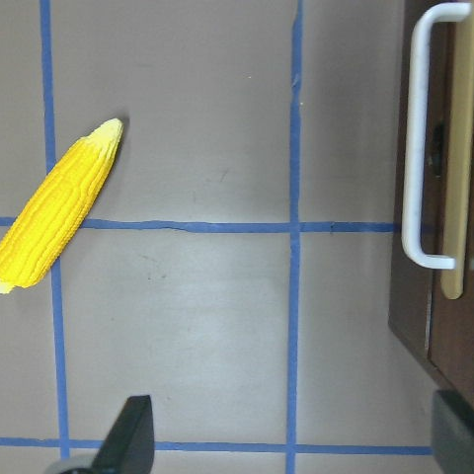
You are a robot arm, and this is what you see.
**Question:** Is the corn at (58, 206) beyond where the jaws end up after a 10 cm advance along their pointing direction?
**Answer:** Yes.

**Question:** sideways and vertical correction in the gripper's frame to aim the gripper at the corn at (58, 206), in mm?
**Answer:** 190 mm to the left; 59 mm up.

